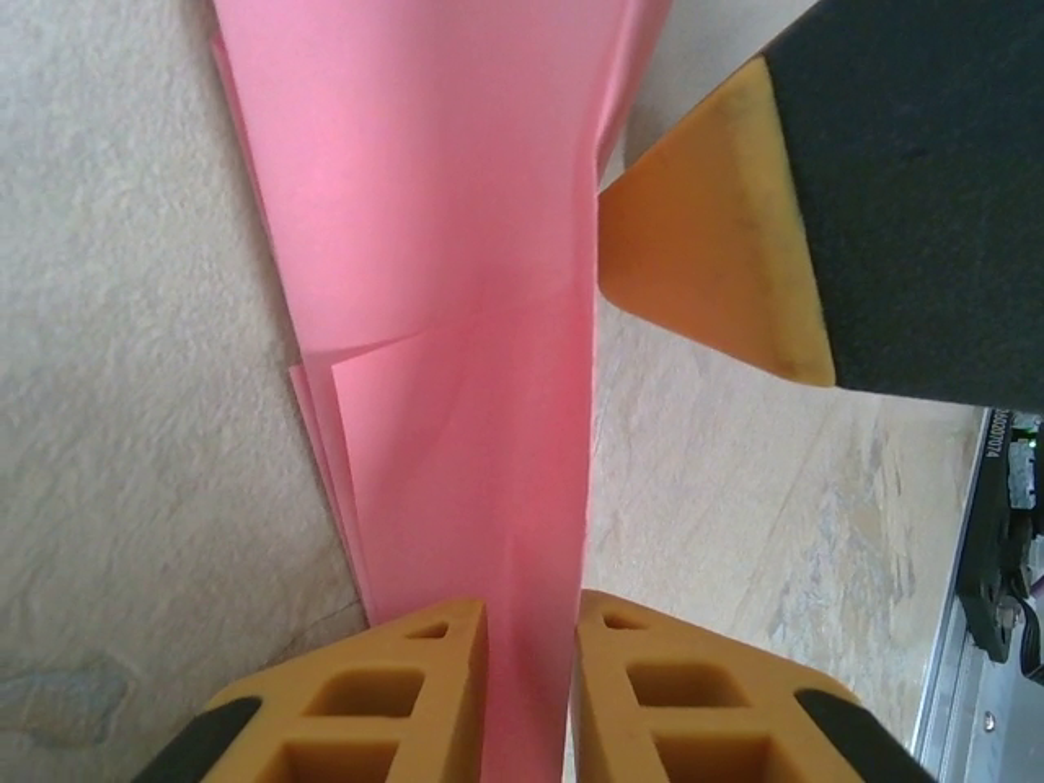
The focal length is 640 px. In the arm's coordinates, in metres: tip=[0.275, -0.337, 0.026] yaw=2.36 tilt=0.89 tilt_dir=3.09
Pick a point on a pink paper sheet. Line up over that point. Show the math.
Pink paper sheet: pixel (429, 139)
Where the gripper would land: (520, 619)
Offset right in the picture ≈ -0.015 m
Offset up in the picture ≈ 0.070 m
Picture right, in the arm's axes = (cos(yaw), sin(yaw)) = (cos(2.36), sin(2.36)) = (-0.710, 0.704)
Picture up, in the arm's axes = (-sin(yaw), cos(yaw)) = (-0.704, -0.710)
Move = offset right × picture right + offset up × picture up = -0.015 × (-0.710, 0.704) + 0.070 × (-0.704, -0.710) = (-0.039, -0.060) m
New position = tip + move = (0.275, -0.337) + (-0.039, -0.060) = (0.236, -0.397) m
Distance to move = √((-0.039)² + (-0.060)²) = 0.072 m
Lined up to begin with (within 0.02 m)? 0.072 ≥ 0.02, so no
